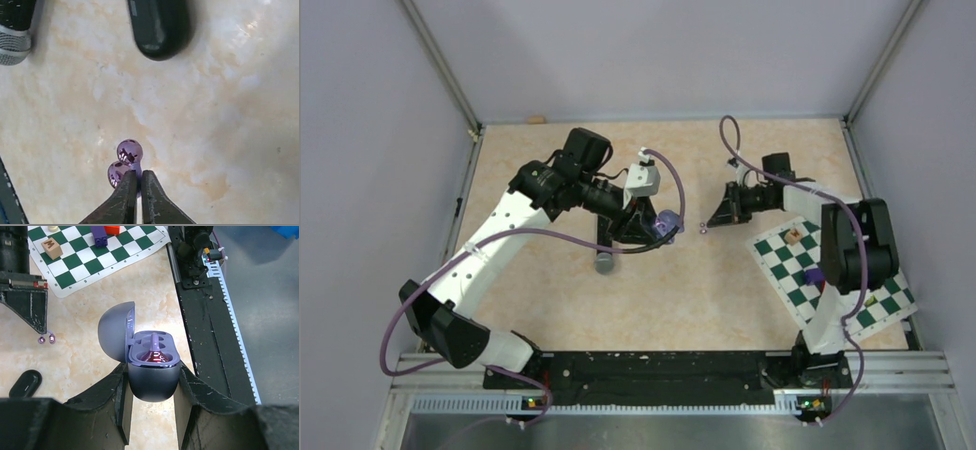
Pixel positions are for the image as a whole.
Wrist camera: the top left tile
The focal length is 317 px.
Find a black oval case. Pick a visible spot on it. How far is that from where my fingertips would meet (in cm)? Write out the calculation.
Where the fingertips would meet: at (140, 177), depth ~ 14.9 cm
Black oval case: at (156, 4), depth ~ 18.1 cm
Forward = object depth - fingertip depth = 18.1 - 14.9 = 3.2 cm
Right of the fingertips ~ 0.8 cm
Down from the fingertips ~ -9.5 cm
Distance = sqrt(forward**2 + right**2 + down**2) = sqrt(3.2**2 + 0.8**2 + (-9.5)**2) = 10.1 cm
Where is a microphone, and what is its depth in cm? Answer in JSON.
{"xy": [15, 1], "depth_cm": 30.4}
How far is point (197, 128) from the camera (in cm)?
19.7
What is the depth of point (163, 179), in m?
0.22
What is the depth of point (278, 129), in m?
0.16
